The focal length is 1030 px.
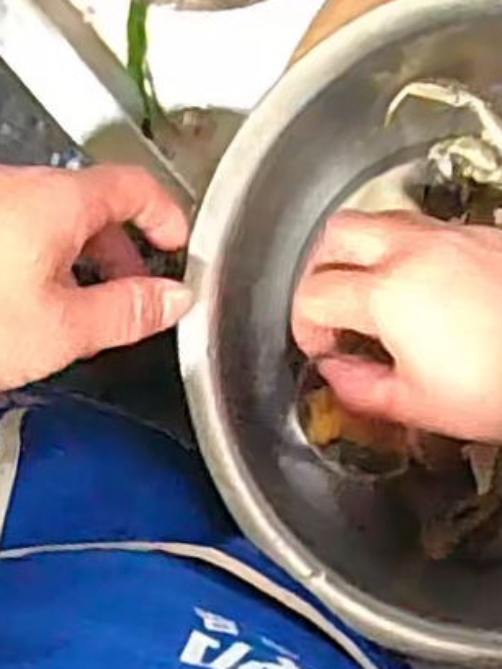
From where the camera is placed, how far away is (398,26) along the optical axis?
1.325 feet

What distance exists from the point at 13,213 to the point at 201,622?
0.135 m

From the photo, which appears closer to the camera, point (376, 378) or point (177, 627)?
point (177, 627)

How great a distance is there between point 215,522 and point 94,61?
0.242 meters

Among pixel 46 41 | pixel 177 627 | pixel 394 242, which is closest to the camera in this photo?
pixel 177 627

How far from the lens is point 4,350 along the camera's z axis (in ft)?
1.024

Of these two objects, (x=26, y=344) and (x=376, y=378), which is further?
(x=376, y=378)

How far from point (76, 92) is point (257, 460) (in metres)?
0.202

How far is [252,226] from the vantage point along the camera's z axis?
1.418 feet

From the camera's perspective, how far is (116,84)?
1.677 ft

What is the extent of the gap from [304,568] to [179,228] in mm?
143

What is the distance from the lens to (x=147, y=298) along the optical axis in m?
0.355

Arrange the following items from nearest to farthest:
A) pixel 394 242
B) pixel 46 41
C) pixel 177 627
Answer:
pixel 177 627, pixel 394 242, pixel 46 41

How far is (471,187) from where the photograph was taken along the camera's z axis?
496mm

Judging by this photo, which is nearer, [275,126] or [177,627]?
[177,627]

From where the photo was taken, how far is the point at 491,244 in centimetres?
38.5

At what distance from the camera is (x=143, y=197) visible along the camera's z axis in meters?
0.368

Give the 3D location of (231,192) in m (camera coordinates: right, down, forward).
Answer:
(-0.007, -0.056, 0.405)

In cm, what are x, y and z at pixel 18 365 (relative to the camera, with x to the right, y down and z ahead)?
(-7.0, 1.0, 31.7)

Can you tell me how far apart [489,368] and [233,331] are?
12.2 cm

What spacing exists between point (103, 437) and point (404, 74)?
8.16 inches

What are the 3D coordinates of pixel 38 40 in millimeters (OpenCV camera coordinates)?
(-104, -145, 513)

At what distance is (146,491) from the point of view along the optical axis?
0.413m
